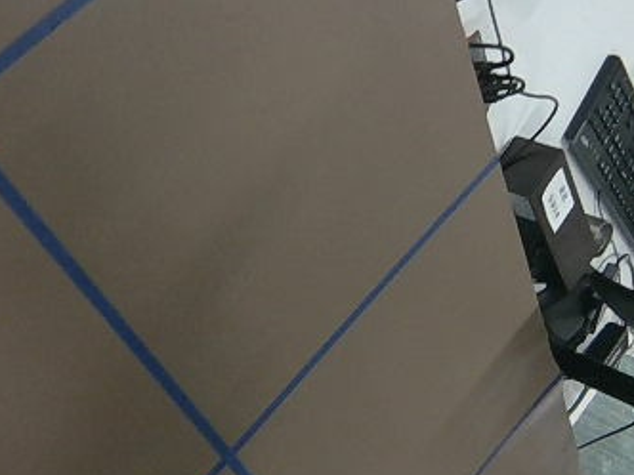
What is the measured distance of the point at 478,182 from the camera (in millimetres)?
882

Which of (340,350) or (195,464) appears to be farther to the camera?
(340,350)

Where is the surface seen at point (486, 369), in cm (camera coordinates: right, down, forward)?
(19.6, 15.3, 102.6)

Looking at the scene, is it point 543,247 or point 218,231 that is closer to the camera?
point 218,231

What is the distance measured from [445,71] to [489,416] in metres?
0.476

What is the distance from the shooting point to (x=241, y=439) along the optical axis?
759 mm

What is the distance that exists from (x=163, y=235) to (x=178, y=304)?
0.060 metres

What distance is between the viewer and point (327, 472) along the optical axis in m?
0.865

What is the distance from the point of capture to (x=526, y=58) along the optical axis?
3.471 feet

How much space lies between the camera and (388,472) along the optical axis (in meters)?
0.947

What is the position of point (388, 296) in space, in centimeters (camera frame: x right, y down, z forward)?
(6.8, 5.6, 83.9)

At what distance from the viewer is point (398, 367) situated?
893 mm

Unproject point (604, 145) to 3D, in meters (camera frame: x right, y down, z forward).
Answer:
(0.409, -0.131, 1.246)

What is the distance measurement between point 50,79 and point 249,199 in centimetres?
19.1

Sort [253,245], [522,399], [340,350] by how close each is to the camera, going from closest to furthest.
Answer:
[253,245] → [340,350] → [522,399]

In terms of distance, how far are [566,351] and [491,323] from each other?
34.5 cm

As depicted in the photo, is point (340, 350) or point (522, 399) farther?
point (522, 399)

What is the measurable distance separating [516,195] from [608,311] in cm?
48.0

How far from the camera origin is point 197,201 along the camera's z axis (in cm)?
63.5

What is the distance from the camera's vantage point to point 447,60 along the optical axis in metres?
0.781

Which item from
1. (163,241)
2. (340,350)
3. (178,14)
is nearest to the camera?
(178,14)

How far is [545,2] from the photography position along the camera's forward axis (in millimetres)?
1049

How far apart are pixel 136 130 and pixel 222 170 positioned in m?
0.082
